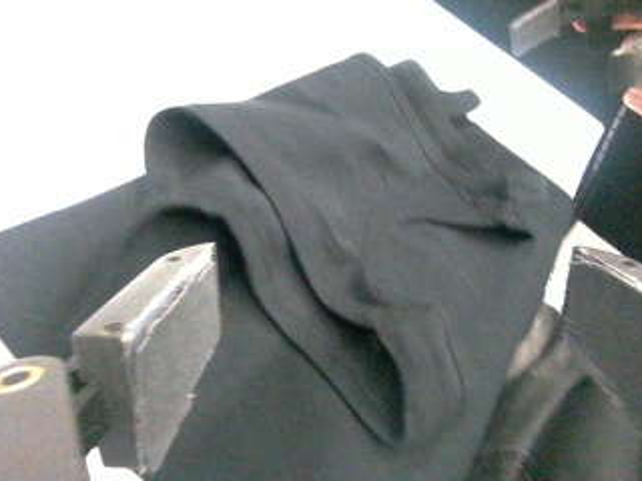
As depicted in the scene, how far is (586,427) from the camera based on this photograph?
0.259m

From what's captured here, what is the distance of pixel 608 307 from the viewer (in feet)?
0.255

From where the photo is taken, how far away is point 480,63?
1.626ft

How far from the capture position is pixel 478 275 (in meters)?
0.273

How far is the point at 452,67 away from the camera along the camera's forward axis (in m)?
0.460

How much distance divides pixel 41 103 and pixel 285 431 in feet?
0.674

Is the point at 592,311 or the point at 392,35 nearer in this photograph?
the point at 592,311

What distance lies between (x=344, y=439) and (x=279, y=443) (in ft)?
0.088

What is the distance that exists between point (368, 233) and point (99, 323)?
0.660ft

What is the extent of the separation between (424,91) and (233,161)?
0.191 metres

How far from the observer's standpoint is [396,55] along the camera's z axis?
427 mm

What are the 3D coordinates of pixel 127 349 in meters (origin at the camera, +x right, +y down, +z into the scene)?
(-0.027, 0.016, 0.064)

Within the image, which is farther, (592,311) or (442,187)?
(442,187)

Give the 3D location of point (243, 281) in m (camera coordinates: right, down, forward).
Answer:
(-0.036, 0.019, 0.207)

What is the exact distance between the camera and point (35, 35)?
263mm

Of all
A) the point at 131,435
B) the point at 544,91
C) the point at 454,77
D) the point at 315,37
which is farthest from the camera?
the point at 544,91

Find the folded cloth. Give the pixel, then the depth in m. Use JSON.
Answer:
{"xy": [350, 201], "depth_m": 0.264}

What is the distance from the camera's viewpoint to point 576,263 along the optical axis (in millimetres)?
86
